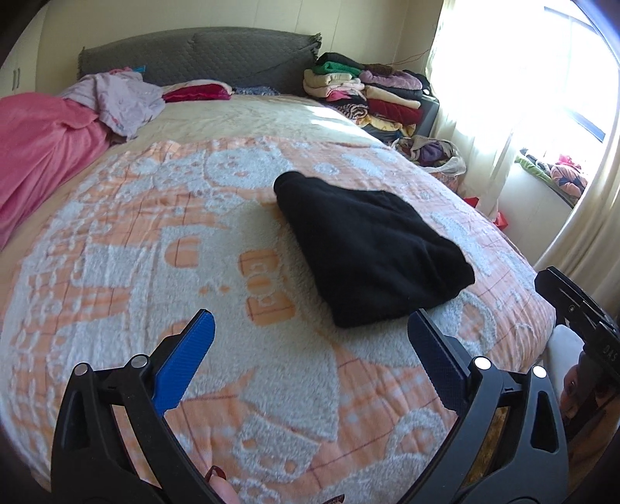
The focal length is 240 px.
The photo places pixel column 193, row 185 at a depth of 14.8 inches.
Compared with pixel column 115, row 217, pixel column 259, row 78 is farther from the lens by 51.0 inches.
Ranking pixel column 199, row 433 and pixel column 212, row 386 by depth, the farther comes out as pixel column 212, row 386.
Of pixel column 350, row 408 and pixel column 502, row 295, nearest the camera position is pixel column 350, row 408.
